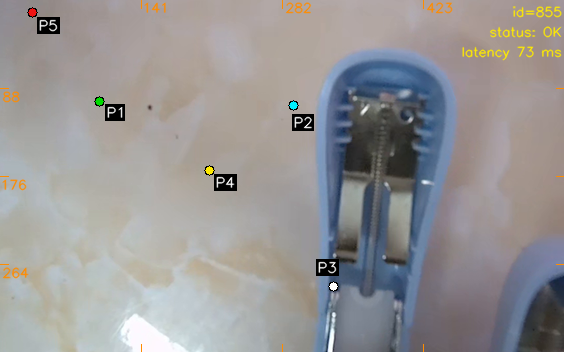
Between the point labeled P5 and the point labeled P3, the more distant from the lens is the point labeled P5.
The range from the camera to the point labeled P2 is 12.7cm.
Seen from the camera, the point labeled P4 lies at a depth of 13.0cm.
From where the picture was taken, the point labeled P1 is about 13.8cm away.
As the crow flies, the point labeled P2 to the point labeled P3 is 5.0cm.
